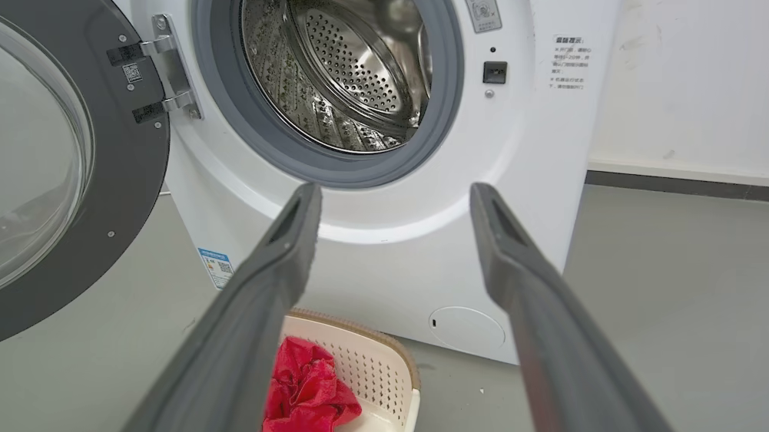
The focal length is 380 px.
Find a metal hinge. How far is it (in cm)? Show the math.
Position in the image: (161, 48)
Endpoints: (151, 20), (180, 109)
Apparent size = √((180 - 151)² + (109 - 20)²) = 94 px
True size ≈ 11.6 cm
Depth = focal length · true size / apparent size = 380 · 11.6 / 94 = 46.9 cm
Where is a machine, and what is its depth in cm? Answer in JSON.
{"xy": [86, 41], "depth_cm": 40.8}
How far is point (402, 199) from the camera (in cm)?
50.0
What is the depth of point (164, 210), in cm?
107.7
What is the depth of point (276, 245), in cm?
8.7
